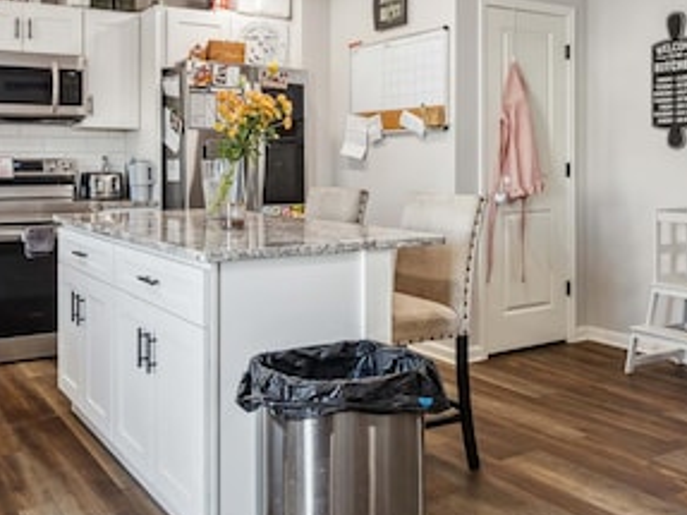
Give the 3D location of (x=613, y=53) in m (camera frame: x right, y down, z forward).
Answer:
(1.62, -1.25, 4.81)

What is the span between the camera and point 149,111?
466 cm

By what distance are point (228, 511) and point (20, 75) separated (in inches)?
125

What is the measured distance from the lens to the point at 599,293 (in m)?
5.02

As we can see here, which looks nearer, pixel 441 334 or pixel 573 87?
pixel 441 334

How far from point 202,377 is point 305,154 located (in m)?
3.10

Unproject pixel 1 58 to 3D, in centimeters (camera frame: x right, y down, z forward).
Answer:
(-201, -116, 417)

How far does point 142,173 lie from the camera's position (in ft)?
15.5

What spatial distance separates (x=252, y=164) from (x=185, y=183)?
1.67 metres

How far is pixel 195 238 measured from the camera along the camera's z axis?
2364 mm

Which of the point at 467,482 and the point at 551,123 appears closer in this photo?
the point at 467,482

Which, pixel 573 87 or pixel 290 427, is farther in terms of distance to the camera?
pixel 573 87

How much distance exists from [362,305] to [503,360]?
2.38 m

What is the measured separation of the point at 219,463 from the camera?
2.13m

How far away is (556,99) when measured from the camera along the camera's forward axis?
4.81 metres

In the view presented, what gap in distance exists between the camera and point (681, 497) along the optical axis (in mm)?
2789

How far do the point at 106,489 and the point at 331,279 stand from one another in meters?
1.11

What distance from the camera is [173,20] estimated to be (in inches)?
180

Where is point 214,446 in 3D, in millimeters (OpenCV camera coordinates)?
(-365, 519, 2118)

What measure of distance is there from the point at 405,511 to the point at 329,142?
3.55 m

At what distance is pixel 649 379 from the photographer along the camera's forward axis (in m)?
4.28

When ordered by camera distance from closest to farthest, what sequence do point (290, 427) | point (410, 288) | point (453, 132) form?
point (290, 427), point (410, 288), point (453, 132)

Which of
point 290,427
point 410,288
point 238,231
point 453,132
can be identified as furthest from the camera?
point 453,132
